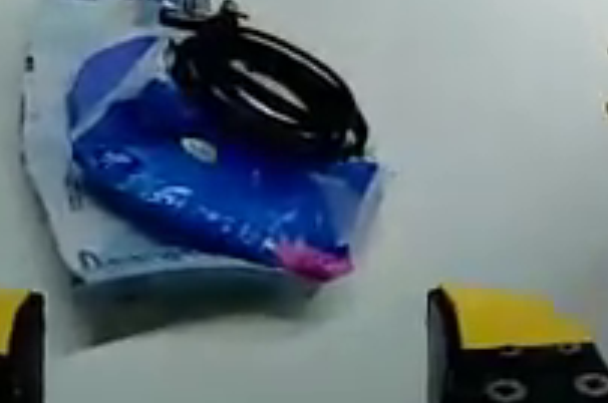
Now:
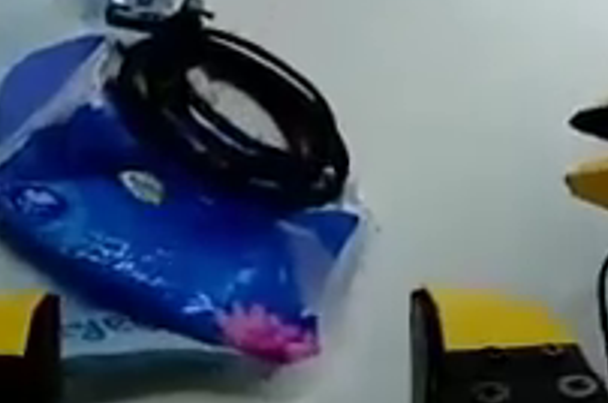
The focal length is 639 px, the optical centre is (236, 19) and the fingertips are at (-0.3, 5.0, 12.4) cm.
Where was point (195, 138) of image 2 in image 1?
[241, 111]
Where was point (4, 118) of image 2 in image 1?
[81, 100]
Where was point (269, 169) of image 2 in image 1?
[303, 135]
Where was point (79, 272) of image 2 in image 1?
[151, 215]
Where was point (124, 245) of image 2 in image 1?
[188, 192]
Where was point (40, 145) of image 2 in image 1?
[115, 118]
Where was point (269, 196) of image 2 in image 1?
[304, 155]
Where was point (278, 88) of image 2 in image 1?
[304, 75]
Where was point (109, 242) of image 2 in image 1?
[175, 190]
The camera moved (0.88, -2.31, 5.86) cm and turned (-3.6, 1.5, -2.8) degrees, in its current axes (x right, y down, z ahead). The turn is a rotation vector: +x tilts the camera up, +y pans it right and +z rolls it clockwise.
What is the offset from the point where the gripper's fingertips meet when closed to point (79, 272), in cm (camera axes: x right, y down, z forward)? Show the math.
Same point in image 1: (151, 215)
Lens distortion: too large to triangulate
Depth ≈ 19.8 cm
Right of the camera ≈ -5.3 cm
Down from the camera ≈ 8.5 cm
Offset = (right, down, depth) - fingertips = (-5.3, 8.5, 19.8) - (-0.3, 5.0, 12.4) = (-5.0, 3.5, 7.4) cm
Between the fingers? no
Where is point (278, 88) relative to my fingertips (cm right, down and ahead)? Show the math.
Same point in image 1: (304, 75)
Lens distortion: small
Corrected for the turn = (304, 75) rotated by (3.6, -1.5, 2.8) degrees = (285, 37)
Parallax in y = 37 - 88 = -51 px
Pixels from centre = 37 - 19 = 18 px
Depth = (focal length * move down - pixels from centre * move ahead) / parallax = (639 * (-2.31) - 18 * 5.86) / (-51) = (-1476.09 - 105.48) / (-51) = -1581.57 / (-51) = 31.0 cm
Right of the camera = (x - centre x) * depth / focal length = (278 - 236) * 31.0 / 639 = 2.0 cm
Down from the camera = (y - centre y) * depth / focal length = (88 - 19) * 31.0 / 639 = 3.3 cm
Offset = (right, down, depth) - fingertips = (2.0, 3.3, 31.0) - (-0.3, 5.0, 12.4) = (2.3, -1.7, 18.6) cm
Between the fingers? no
